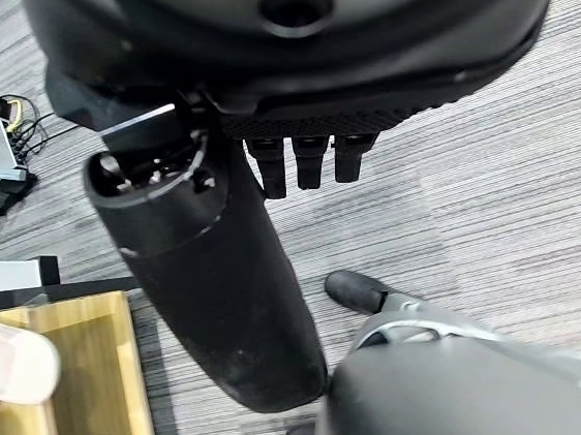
> How far off is the spot at (31, 90) from whoever took this picture?
A. 131.1 centimetres
B. 81.6 centimetres
B.
> How far from the camera would you say the spot at (226, 206) is?
A. 6.6 centimetres
B. 3.2 centimetres
A.
> Guess how far the spot at (120, 191) is from the lens.
A. 11.3 centimetres
B. 3.4 centimetres
C. 6.2 centimetres
D. 1.9 centimetres
C.
> So how far away from us is the spot at (271, 321) in this picture?
A. 8.2 centimetres
B. 4.0 centimetres
A.
> Camera-to-spot at (399, 107) range?
A. 6.3 centimetres
B. 2.7 centimetres
C. 4.1 centimetres
A.
